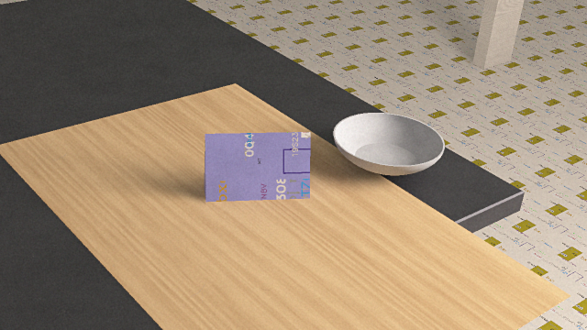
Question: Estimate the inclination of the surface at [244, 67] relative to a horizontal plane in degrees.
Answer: 0 degrees

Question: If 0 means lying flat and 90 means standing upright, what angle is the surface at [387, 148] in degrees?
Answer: 0 degrees

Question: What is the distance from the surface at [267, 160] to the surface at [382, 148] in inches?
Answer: 7 in

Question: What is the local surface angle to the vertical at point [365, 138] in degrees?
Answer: 58 degrees

